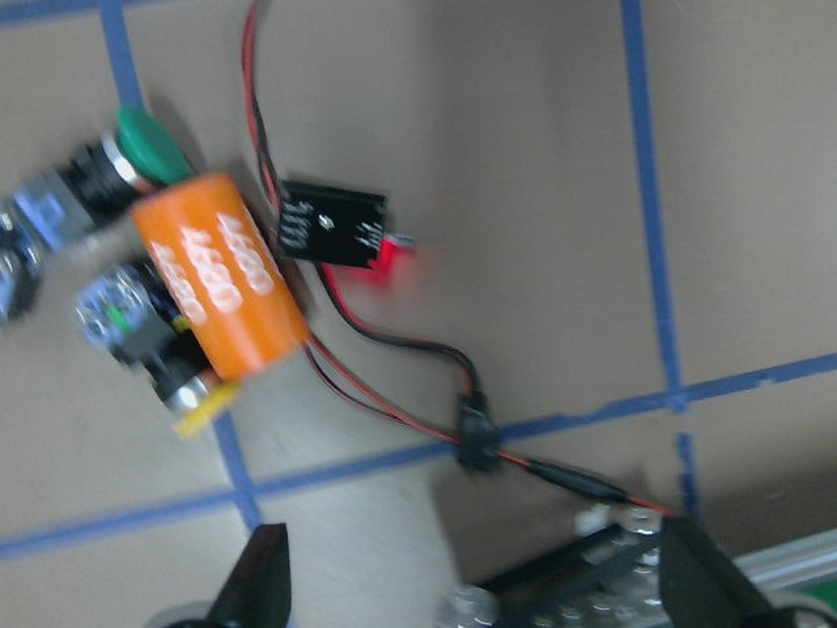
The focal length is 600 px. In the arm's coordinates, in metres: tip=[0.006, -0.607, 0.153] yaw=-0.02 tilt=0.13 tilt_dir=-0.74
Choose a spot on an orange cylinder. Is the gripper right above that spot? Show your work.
Orange cylinder: pixel (196, 228)
Spot straight below the gripper: (416, 369)
Gap right in the image ≈ -0.095 m
Gap up in the image ≈ 0.076 m
Image right, in the arm's axes = (cos(yaw), sin(yaw)) = (cos(-0.02), sin(-0.02)) = (1.000, -0.020)
Image up, in the arm's axes = (-sin(yaw), cos(yaw)) = (0.020, 1.000)
Move = gap right * image right + gap up * image up = -0.095 * (1.000, -0.020) + 0.076 * (0.020, 1.000) = (-0.093, 0.078) m
Goal = tip + move = (0.006, -0.607) + (-0.093, 0.078) = (-0.087, -0.529) m
Distance to move = sqrt((-0.093)^2 + 0.078^2) = 0.121 m
Lined up (within 0.02 m)? 0.121 >= 0.02, so no
